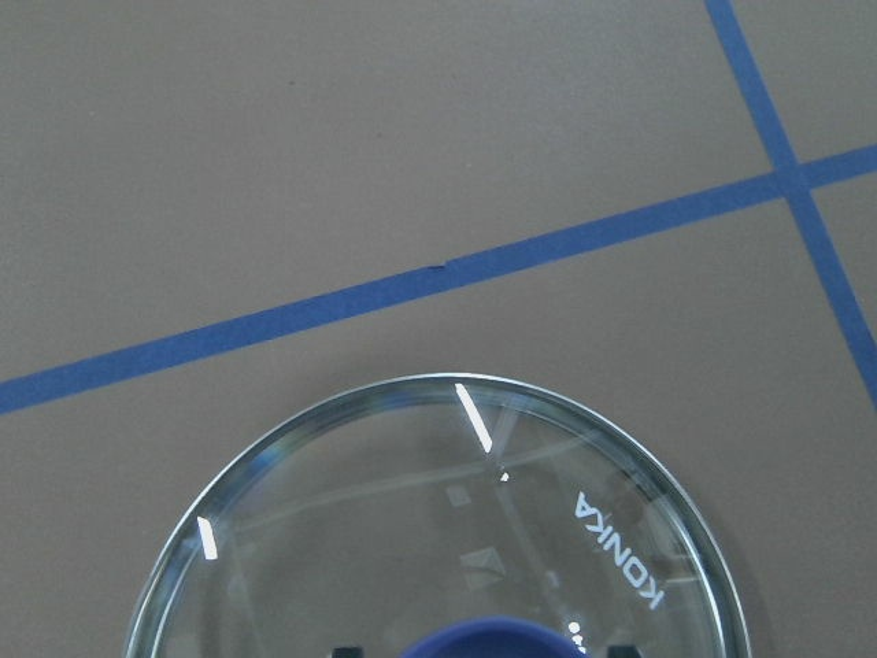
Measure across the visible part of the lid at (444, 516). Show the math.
True size ≈ 16.1 cm
Edges: (185, 516), (699, 516)
Apparent size = 699 − 185 = 514 px
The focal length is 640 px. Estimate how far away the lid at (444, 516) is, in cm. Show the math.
Distance = focal length × true size ÷ apparent size = 640 × 16.1 ÷ 514 = 20.0 cm
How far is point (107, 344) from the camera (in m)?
0.207
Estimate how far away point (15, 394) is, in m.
0.202
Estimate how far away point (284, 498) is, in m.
0.200
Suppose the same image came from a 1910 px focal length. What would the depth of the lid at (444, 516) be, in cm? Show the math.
Distance = focal length × true size ÷ apparent size = 1910 × 16.1 ÷ 514 = 59.8 cm
